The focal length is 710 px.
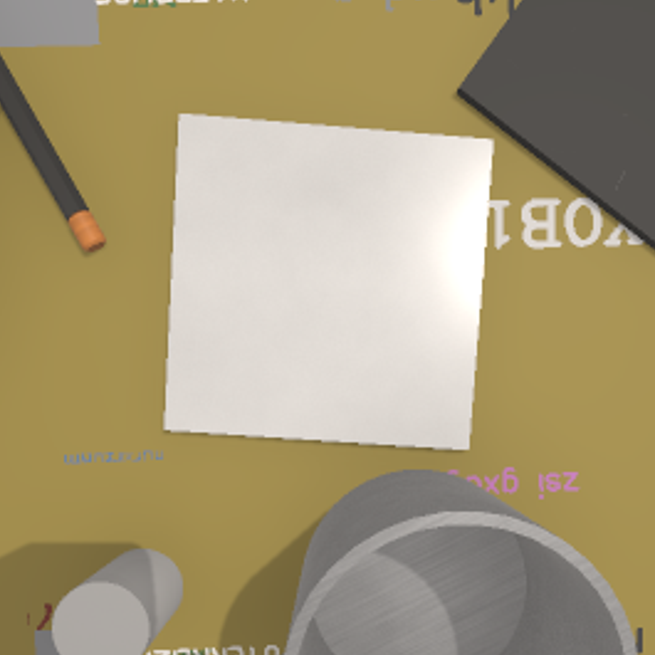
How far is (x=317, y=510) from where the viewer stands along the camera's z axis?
0.790ft

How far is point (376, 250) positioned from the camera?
0.802ft

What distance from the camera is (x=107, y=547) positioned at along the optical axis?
0.790 ft

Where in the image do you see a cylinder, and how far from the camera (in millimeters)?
[117, 611], 195 millimeters

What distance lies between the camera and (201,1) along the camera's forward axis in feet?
0.85

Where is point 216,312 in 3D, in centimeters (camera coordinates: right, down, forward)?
(-3.7, -0.3, 24.3)

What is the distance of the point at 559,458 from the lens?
0.791ft

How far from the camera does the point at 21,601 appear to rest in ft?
0.79

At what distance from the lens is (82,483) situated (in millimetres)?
243

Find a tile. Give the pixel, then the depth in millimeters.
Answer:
(325, 283), 244 millimeters

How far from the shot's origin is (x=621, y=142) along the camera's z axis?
24.6 centimetres
